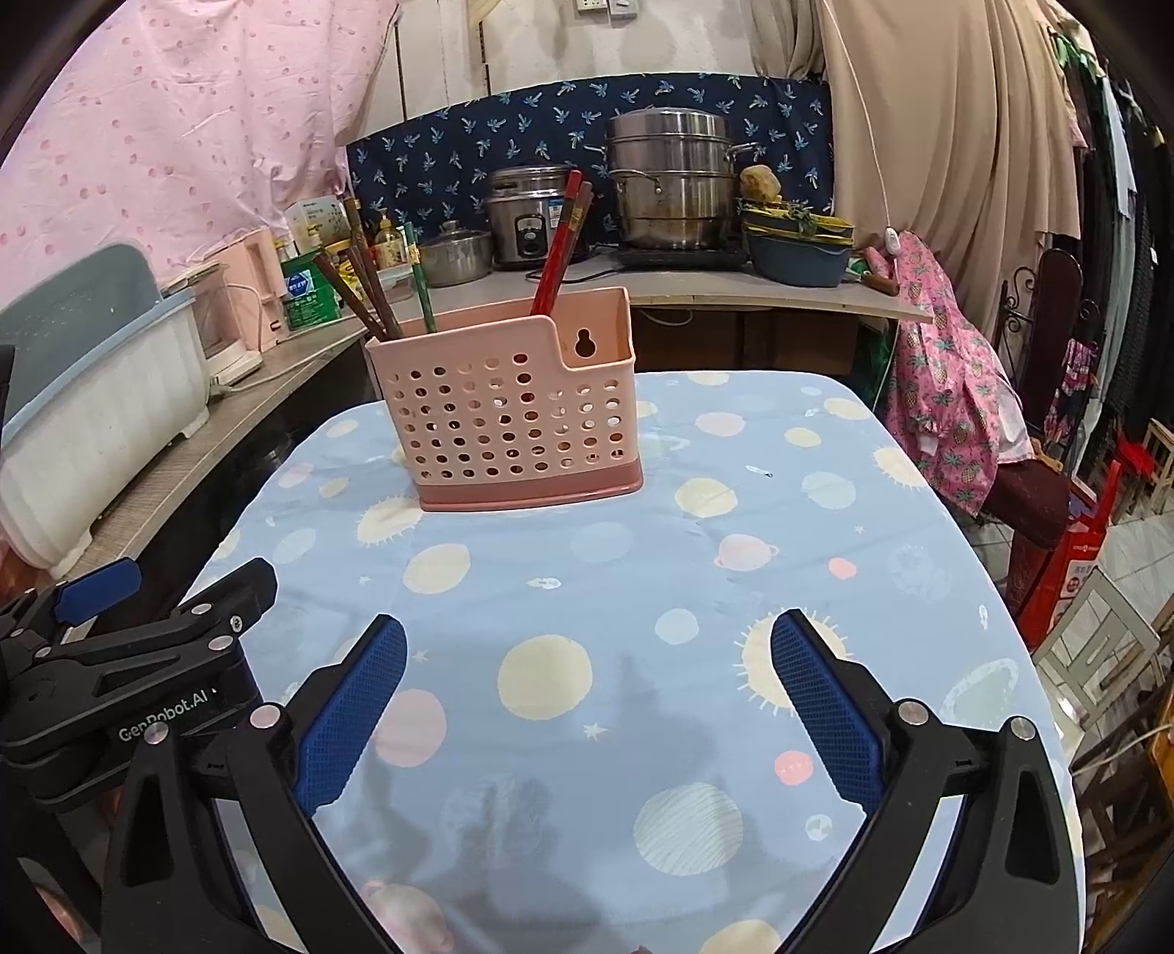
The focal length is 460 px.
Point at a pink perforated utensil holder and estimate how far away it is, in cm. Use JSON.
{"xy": [514, 423], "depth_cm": 31.2}
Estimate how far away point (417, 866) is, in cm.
14.9
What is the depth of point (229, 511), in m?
0.644
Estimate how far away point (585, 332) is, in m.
0.333
